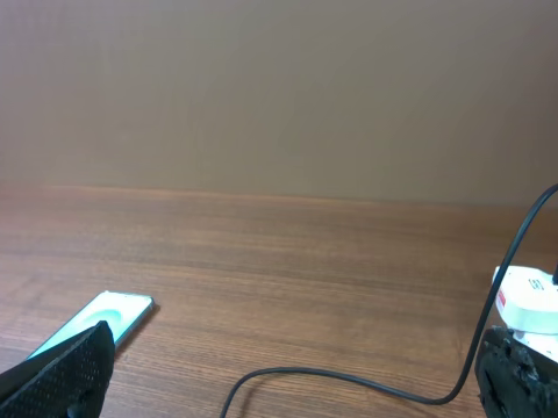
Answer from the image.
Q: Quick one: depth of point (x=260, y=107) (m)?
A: 0.612 metres
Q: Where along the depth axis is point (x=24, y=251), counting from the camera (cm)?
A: 53.6 centimetres
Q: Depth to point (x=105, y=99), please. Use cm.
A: 67.0 centimetres
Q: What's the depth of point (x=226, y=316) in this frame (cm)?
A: 38.9 centimetres
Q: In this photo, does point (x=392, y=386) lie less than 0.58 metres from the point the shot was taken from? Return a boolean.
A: true
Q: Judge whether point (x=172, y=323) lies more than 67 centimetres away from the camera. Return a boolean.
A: false
